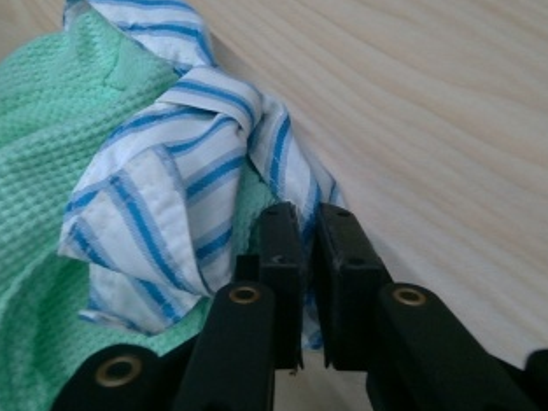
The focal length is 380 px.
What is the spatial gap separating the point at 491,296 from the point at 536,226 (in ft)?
0.092

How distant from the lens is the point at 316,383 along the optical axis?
0.102 meters

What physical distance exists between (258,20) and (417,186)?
0.094 meters

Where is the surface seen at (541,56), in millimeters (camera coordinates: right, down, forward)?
(101, -56, 145)

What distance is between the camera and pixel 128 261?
0.272 feet

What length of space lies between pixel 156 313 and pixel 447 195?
9.5 centimetres

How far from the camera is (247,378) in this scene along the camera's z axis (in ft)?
0.165

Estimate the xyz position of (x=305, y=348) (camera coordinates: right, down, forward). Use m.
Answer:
(0.007, 0.034, 0.090)

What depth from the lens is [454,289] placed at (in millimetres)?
112

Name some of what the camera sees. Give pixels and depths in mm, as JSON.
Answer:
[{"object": "striped collar", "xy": [184, 172], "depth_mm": 89}]

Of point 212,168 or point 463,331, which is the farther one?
point 212,168

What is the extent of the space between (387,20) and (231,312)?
0.141 metres

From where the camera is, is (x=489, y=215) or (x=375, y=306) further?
(x=489, y=215)

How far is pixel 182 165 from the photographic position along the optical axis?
0.090 metres

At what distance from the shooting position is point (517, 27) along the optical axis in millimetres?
152

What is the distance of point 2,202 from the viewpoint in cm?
8.7

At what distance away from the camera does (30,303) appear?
0.088 m

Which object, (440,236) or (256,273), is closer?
(256,273)
